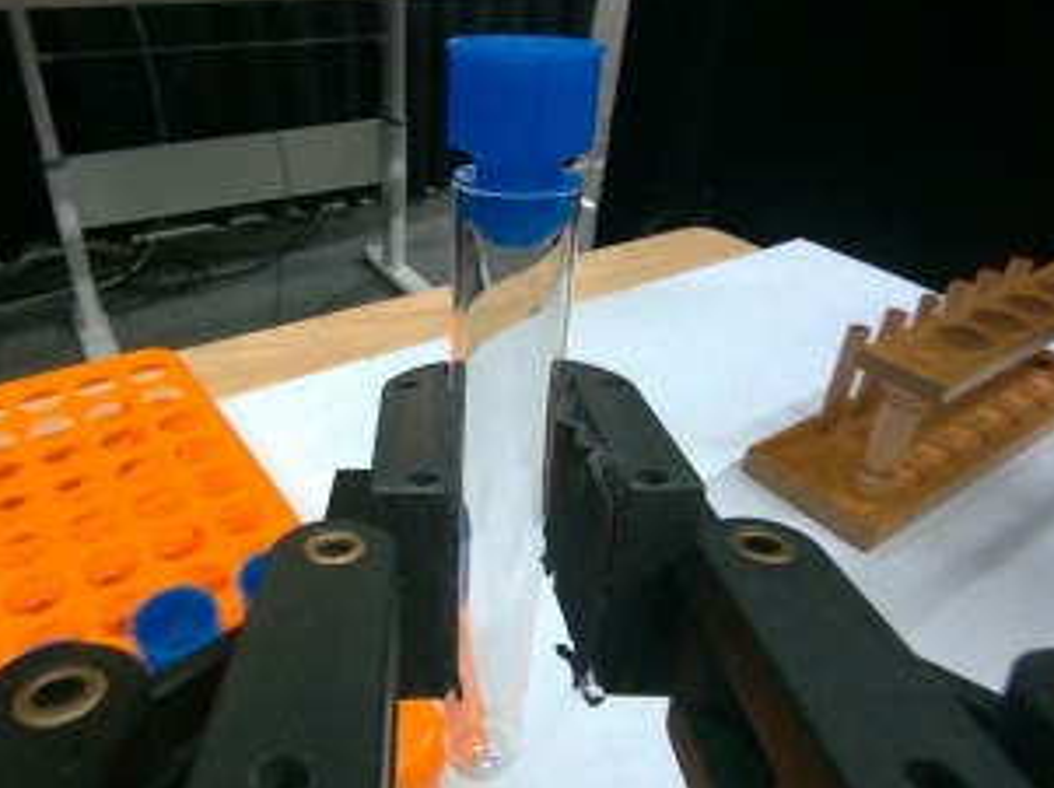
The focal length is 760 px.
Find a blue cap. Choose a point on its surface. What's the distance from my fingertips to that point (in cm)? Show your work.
Where the fingertips would meet: at (495, 455), depth ≈ 11.4 cm
Blue cap: at (523, 113), depth ≈ 6.5 cm
Ahead = object depth − fingertip depth = 6.5 − 11.4 = -4.9 cm
Right of the fingertips ≈ -0.2 cm
Down from the fingertips ≈ -3.2 cm
Straight-line distance = √(ahead² + right² + down²) = √((-4.9)² + (-0.2)² + (-3.2)²) = 5.9 cm
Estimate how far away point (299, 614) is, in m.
0.06
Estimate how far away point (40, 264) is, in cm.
200.8
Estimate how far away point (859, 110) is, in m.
1.12
